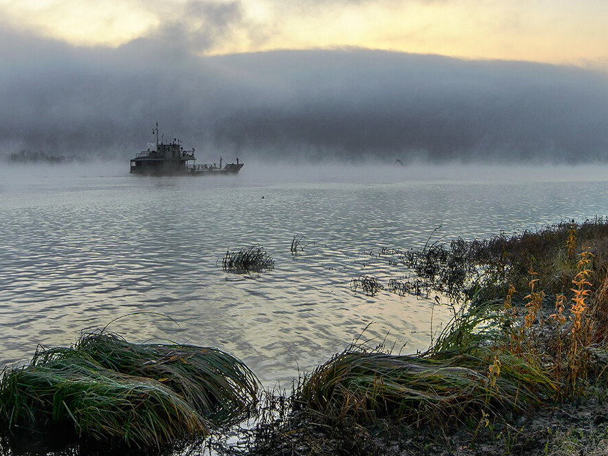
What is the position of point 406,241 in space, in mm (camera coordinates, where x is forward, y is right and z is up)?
(30264, 5253, -713)

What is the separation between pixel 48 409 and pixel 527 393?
640cm

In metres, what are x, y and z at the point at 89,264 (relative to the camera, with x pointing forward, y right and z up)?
(23.30, -8.52, -1.44)

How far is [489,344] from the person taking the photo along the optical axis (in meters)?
9.61

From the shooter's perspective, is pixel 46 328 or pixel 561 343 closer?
pixel 561 343

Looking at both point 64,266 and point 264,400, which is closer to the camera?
point 264,400

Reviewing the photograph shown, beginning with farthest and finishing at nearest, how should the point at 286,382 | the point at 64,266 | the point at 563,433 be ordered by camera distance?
the point at 64,266
the point at 286,382
the point at 563,433

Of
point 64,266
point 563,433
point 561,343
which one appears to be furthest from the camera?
point 64,266

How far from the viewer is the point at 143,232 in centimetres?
3544

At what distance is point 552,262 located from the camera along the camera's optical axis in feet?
58.1

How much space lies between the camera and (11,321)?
1430 cm

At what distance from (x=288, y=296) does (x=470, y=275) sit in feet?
23.9

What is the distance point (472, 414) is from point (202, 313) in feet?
31.2

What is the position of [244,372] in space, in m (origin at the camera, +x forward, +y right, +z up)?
(9.72, -0.99, -2.41)

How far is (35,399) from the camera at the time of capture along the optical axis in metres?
7.99

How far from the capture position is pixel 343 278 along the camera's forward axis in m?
20.1

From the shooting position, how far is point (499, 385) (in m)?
7.58

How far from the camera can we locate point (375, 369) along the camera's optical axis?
8166 millimetres

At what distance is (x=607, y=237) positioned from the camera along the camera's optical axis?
66.5ft

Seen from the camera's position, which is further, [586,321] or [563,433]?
[586,321]

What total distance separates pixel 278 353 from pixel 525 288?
28.2 ft

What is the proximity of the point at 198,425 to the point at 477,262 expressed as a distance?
18025 millimetres

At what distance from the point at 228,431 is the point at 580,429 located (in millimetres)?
4321
